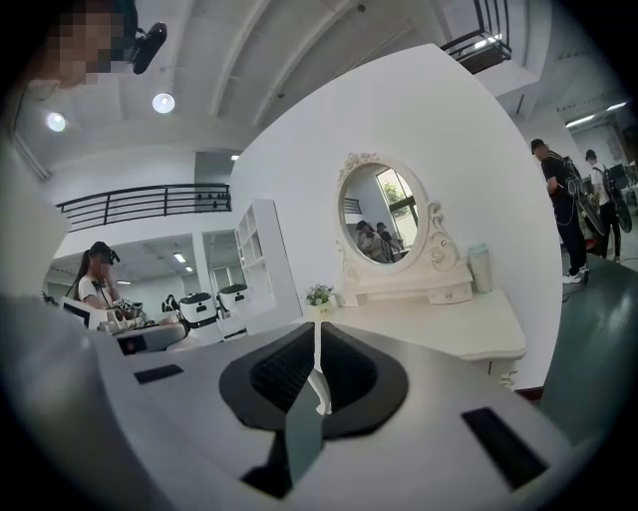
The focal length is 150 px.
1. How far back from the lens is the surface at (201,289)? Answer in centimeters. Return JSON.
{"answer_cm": 254.8}
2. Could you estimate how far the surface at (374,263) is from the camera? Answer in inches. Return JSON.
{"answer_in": 32.6}
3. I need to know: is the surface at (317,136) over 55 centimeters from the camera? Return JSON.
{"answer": true}
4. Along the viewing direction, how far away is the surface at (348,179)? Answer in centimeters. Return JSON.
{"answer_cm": 84.9}
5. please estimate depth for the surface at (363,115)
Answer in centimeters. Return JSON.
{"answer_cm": 68.7}
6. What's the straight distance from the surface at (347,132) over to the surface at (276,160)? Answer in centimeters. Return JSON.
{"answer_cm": 97.6}
